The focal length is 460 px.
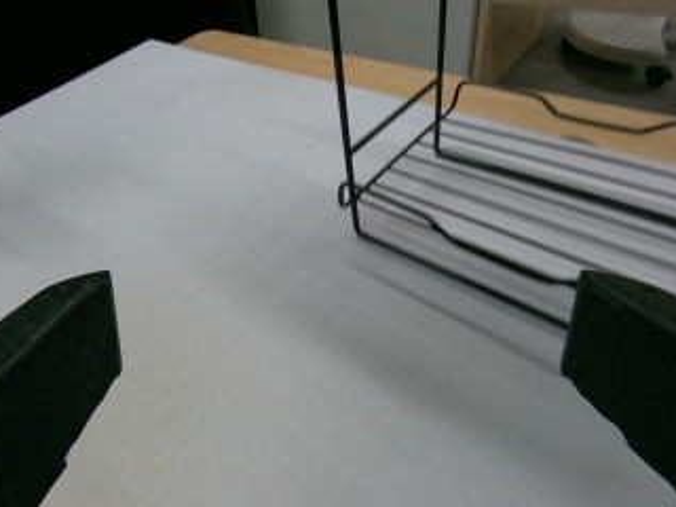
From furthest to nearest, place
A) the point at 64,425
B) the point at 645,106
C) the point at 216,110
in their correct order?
1. the point at 645,106
2. the point at 216,110
3. the point at 64,425

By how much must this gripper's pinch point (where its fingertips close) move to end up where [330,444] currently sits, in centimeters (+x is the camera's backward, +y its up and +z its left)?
(-10.6, -8.4, 0.2)

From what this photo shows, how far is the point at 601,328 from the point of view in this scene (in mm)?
86

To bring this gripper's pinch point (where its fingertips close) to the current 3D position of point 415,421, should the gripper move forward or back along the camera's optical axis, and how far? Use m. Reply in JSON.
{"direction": "forward", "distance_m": 0.110}

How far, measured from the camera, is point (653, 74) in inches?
60.21

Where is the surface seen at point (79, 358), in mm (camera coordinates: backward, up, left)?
(-73, -17, 43)

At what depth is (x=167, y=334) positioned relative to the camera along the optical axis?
0.890 ft

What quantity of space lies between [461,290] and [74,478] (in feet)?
0.750

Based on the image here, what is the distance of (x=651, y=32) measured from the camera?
5.118 ft

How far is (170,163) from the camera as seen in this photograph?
1.326ft

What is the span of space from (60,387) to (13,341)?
0.011m

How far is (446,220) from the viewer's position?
1.046ft

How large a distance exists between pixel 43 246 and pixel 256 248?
0.177 meters

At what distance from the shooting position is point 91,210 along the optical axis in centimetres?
36.7

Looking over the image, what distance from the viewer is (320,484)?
0.676 feet

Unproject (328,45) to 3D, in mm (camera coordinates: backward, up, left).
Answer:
(-1661, 754, 37)

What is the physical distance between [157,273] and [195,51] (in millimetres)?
397

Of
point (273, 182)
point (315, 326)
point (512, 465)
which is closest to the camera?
point (512, 465)

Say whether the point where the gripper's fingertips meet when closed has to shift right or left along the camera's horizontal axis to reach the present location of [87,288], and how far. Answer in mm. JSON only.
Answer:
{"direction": "left", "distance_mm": 43}

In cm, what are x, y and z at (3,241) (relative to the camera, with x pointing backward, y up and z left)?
(-34.9, 1.0, 27.2)

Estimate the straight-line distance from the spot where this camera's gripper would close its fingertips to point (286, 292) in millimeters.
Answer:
177

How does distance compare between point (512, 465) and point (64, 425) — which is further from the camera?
point (512, 465)

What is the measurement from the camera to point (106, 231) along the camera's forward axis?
0.346m

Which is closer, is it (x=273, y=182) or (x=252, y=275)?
(x=252, y=275)

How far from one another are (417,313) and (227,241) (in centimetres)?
14.3

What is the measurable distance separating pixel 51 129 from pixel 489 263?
1.548 ft

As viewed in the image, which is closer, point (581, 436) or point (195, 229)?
point (581, 436)
